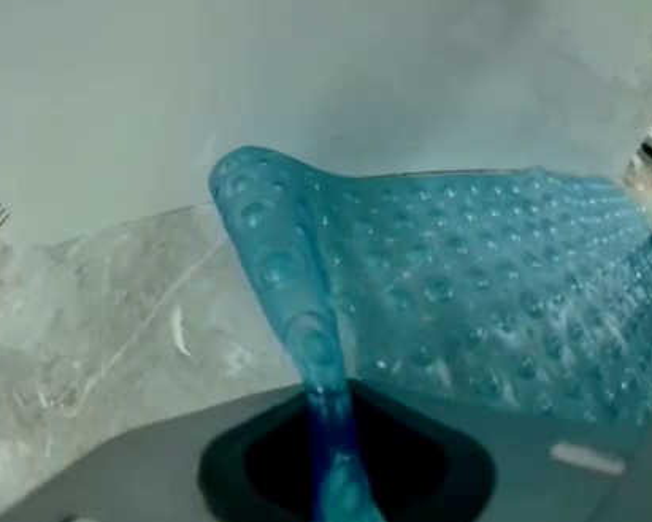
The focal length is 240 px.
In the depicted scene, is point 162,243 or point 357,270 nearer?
point 357,270

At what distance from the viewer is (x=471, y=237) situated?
0.738ft

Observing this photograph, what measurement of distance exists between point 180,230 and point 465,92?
0.346 meters

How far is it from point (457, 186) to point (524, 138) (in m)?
0.163

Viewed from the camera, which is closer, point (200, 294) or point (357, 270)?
point (357, 270)

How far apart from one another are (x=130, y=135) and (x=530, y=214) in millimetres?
463

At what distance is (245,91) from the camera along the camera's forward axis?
180mm

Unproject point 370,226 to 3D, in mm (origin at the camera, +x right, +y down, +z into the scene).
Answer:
(32, -25, 169)

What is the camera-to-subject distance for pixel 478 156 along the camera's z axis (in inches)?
11.43

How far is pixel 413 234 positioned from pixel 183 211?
0.754 feet

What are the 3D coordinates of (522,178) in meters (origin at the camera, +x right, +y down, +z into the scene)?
(0.308, -0.131, 0.301)

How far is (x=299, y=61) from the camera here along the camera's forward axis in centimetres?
17.0

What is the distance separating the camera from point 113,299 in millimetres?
185

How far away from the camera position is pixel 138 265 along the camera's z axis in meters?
0.204

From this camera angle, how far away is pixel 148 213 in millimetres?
239

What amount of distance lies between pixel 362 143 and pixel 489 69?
0.176 metres

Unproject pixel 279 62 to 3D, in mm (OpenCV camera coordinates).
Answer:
(-40, -168, 168)

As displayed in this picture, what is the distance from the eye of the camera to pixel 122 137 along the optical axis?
17.3 cm

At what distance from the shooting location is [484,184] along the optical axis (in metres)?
0.280

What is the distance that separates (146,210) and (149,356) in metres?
0.167

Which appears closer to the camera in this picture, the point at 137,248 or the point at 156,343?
the point at 156,343
